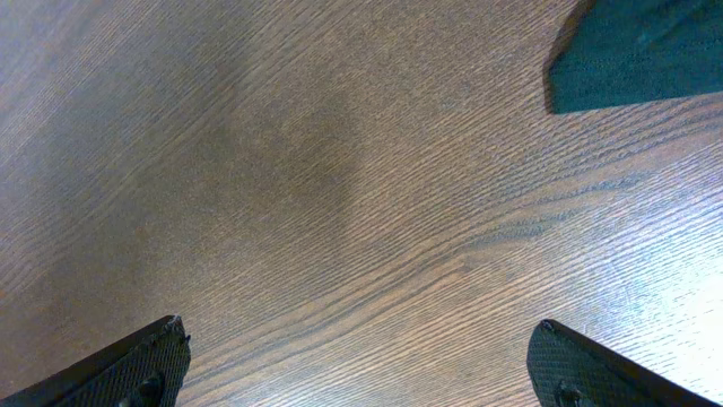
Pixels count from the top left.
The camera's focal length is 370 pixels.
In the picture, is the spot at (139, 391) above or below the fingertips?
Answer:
The spot at (139, 391) appears below the fingertips in the picture.
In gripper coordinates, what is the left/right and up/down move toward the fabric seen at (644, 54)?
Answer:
It's 5.6 inches right and 2.5 inches up in the gripper's frame.
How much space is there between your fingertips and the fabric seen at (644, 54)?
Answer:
I'd put it at 7.9 inches.
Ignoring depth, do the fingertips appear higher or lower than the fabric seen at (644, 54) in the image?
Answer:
In the image, the fingertips appear lower than the fabric seen at (644, 54).
